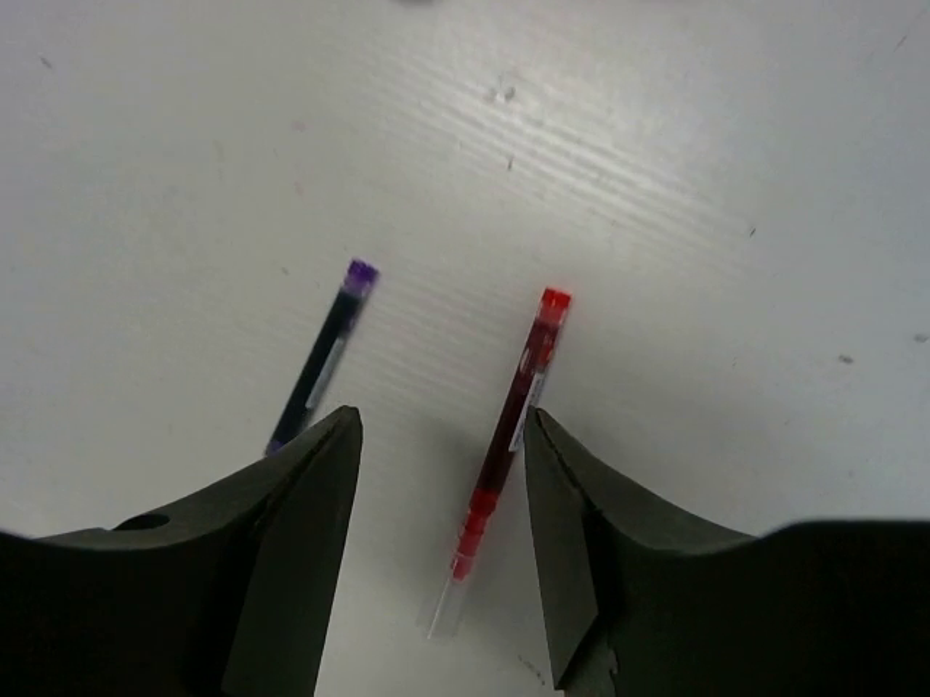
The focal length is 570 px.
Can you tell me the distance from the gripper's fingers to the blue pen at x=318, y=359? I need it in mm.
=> 81
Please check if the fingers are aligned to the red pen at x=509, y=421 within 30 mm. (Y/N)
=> N
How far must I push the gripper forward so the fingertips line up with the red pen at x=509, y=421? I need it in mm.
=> 29
